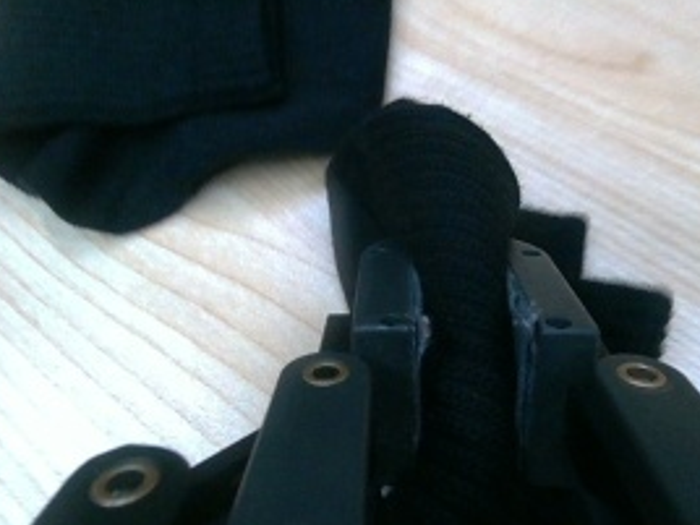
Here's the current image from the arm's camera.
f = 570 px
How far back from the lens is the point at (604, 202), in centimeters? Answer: The point at (604, 202) sits 12.7 centimeters from the camera.
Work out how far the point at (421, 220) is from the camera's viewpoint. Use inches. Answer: The point at (421, 220) appears at a camera distance of 3.6 inches.
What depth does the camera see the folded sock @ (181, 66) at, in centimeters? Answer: In this image, the depth of the folded sock @ (181, 66) is roughly 13.5 centimeters.
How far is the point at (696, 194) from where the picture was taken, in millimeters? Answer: The camera sees the point at (696, 194) at a depth of 125 millimeters.
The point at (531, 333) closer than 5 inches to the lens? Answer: yes
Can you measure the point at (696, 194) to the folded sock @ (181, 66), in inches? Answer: The point at (696, 194) and the folded sock @ (181, 66) are 4.8 inches apart.
